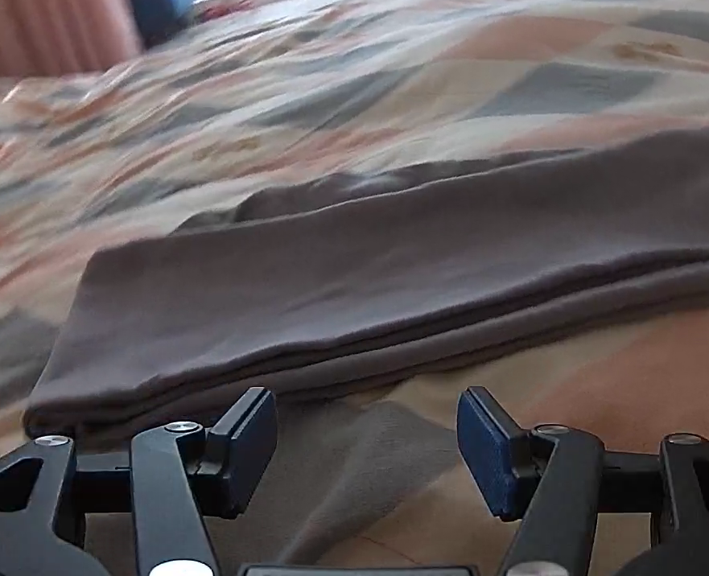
From the look of it, the point at (613, 420) is 8.8 inches from the camera.
The point at (46, 128) and the point at (613, 420) are 45.5 inches apart.
From the camera's viewpoint, the closer of the point at (265, 302) and the point at (157, 71) is the point at (265, 302).
From where the picture was taken, the point at (334, 94) is about 27.5 inches away.
Measured in 3D, the distance from the point at (289, 47) to the point at (334, 94) is 19.5 inches.
The camera is separated from the point at (46, 128) by 41.6 inches.
Along the camera's viewing axis, the point at (289, 47) is 44.0 inches out.
